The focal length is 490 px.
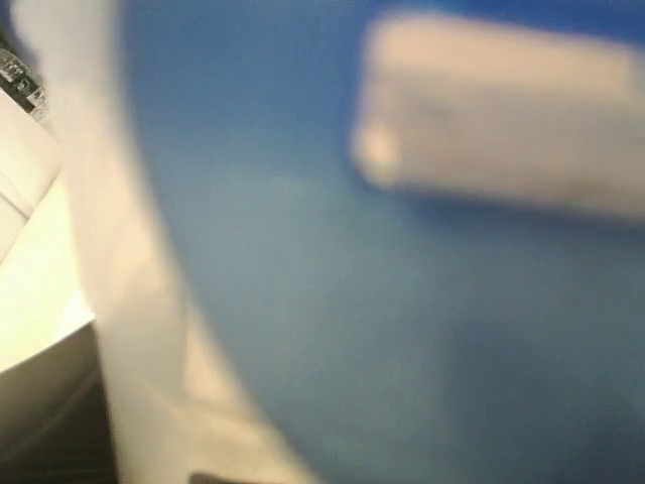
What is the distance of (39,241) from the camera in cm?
57.0

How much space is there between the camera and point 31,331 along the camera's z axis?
0.407m

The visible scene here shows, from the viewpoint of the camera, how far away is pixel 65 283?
440 mm

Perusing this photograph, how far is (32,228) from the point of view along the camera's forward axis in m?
0.633

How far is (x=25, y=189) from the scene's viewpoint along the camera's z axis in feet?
2.329

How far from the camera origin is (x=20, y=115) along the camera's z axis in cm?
77.0

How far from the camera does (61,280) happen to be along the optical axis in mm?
447

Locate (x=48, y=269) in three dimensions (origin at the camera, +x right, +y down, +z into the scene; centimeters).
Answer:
(-26.5, 4.9, 48.9)

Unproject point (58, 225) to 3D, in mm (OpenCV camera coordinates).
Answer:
(-300, 7, 574)

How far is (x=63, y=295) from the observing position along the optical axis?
0.421m

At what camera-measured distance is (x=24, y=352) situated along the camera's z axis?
0.386 meters
